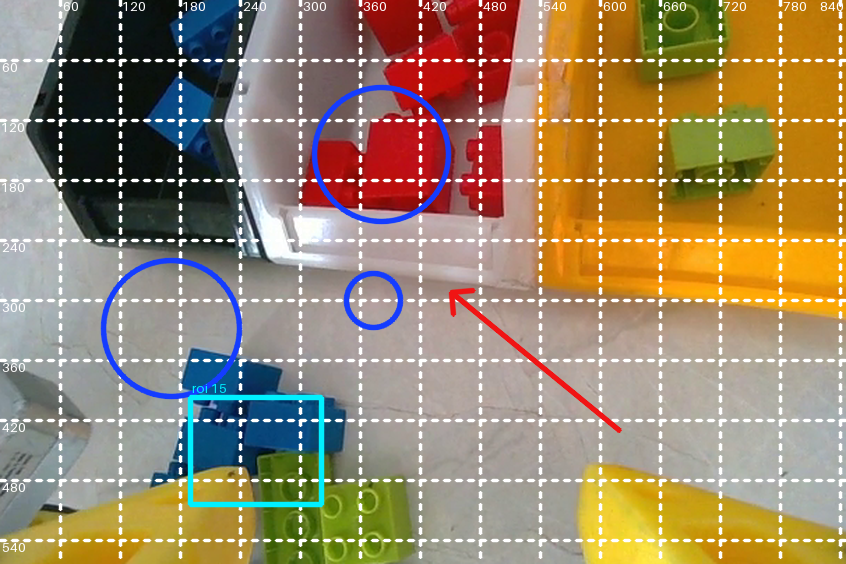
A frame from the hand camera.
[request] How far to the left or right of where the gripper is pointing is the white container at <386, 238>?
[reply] Left by 0.4 inches
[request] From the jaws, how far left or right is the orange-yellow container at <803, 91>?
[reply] Right by 6.1 inches
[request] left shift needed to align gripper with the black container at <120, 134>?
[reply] Yes
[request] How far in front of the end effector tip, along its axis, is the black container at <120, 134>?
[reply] Roughly 9.2 inches
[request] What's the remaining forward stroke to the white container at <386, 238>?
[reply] Roughly 5.5 inches
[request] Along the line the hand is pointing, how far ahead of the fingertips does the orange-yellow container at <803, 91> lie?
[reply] Roughly 6.3 inches
